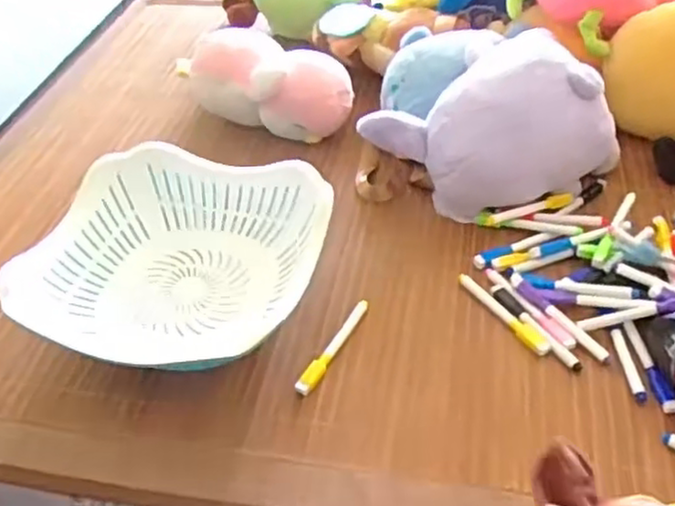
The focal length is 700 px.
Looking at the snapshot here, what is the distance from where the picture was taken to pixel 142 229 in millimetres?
752

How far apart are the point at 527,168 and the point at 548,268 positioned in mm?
106

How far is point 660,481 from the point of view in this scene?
53.9 centimetres

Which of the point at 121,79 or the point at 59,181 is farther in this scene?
the point at 121,79

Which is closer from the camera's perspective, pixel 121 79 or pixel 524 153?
pixel 524 153

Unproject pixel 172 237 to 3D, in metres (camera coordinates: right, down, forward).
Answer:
(-0.177, -0.017, 0.750)

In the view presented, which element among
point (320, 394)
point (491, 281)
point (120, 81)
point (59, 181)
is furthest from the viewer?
point (120, 81)

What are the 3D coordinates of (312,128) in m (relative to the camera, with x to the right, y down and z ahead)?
(-0.030, -0.152, 0.850)

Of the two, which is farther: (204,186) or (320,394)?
(204,186)

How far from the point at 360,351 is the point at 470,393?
104mm

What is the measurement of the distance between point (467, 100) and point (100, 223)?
0.395 meters

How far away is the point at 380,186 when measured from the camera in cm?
79.3

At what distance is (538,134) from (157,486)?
0.487 m

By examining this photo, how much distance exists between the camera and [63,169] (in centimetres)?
89.6

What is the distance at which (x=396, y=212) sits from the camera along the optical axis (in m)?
0.776

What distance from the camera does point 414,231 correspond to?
75.4cm

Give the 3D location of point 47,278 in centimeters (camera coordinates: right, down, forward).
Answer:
(-26.9, 2.3, 65.0)

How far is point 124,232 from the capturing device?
0.737m

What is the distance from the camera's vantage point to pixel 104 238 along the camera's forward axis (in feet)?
2.356

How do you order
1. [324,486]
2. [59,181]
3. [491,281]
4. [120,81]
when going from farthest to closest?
[120,81] > [59,181] > [491,281] > [324,486]

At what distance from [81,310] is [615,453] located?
476 millimetres

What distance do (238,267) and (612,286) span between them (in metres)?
0.359

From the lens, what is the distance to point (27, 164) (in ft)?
3.000
